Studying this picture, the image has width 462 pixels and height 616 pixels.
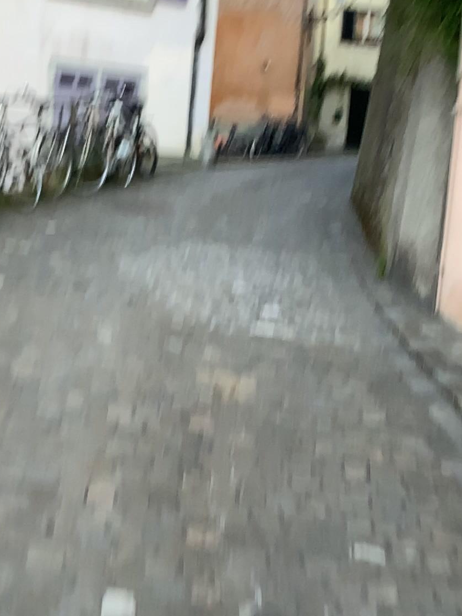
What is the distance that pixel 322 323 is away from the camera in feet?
15.9

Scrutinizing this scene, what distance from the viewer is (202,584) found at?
2326 mm

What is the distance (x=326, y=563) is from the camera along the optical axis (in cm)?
252

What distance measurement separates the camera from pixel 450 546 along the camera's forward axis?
270 cm

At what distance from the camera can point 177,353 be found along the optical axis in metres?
4.12

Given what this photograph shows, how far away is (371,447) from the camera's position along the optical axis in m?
3.33

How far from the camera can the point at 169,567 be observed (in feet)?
7.81

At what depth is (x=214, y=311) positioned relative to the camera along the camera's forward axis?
482cm

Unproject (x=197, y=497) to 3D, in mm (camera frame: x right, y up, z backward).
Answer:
(-103, -587, -2800)

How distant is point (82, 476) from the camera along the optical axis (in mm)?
2819
